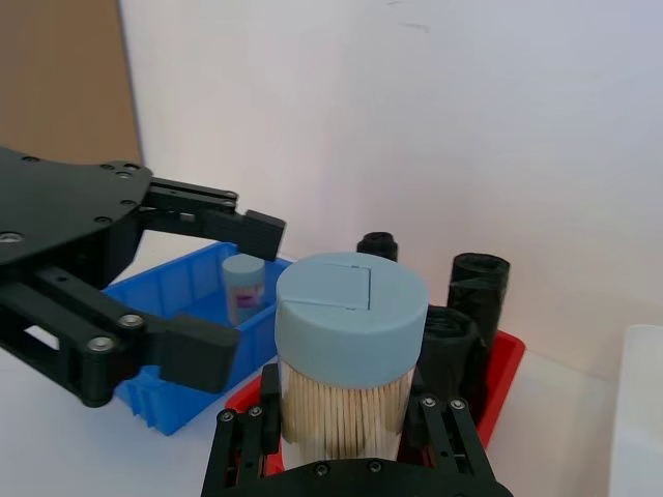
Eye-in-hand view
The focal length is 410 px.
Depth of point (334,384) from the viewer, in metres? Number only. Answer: 0.111
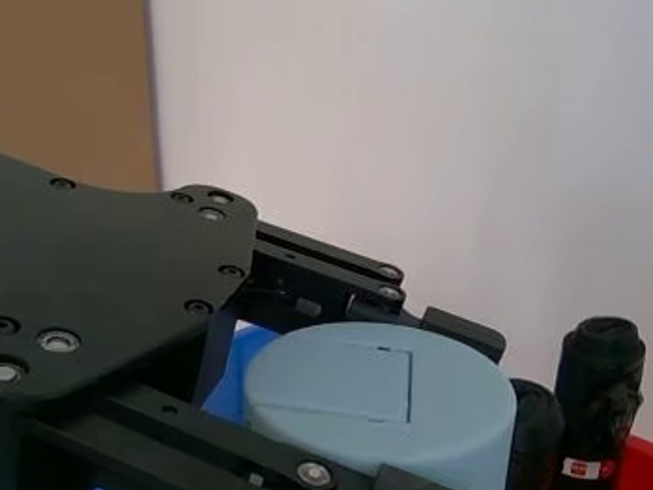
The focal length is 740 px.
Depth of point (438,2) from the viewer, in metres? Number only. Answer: 0.570
